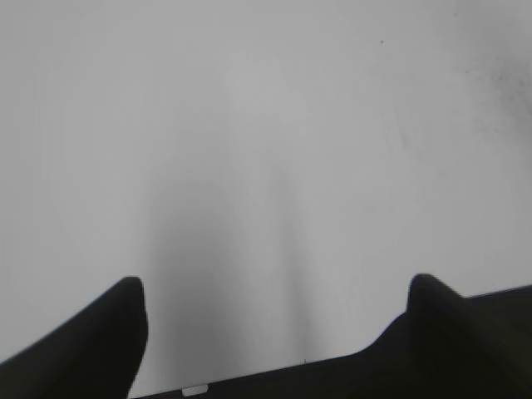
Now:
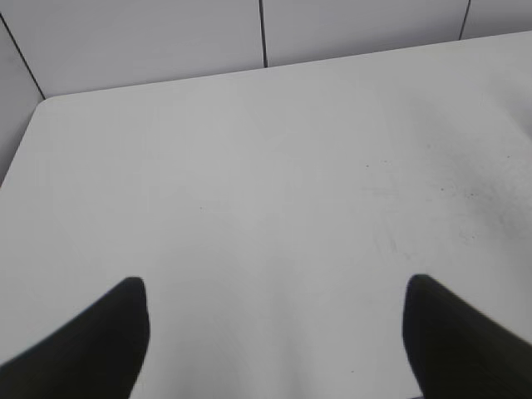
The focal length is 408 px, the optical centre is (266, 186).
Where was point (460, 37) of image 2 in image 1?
out of view
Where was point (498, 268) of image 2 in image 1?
[520, 170]
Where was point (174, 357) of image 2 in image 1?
[167, 272]
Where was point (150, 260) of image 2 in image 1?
[132, 166]
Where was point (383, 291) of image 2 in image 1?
[392, 198]
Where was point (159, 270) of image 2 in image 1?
[142, 177]
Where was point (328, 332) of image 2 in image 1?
[331, 244]
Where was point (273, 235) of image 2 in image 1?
[269, 135]
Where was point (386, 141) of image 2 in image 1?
[404, 12]
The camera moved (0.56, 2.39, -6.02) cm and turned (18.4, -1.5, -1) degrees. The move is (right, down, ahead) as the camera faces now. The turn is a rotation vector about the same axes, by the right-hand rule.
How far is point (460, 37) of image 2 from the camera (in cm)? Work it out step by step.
In image 1: out of view, so can't triangulate
Depth by eye ≈ 76.5 cm
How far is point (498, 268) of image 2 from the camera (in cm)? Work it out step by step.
In image 1: (520, 170)
Lens distortion: small
Without the rotation = (520, 170) rotated by (-18.4, 1.5, 1) degrees = (545, 310)
Parallax in x = 545 - 498 = 47 px
Pixels from centre = 545 - 266 = 279 px
Depth = (focal length * move right - pixels from centre * move ahead) / parallax = (408 * 0.56 - 279 * (-6.02)) / 47 = (228.48 - (-1679.58)) / 47 = 1908.06 / 47 = 40.6 cm
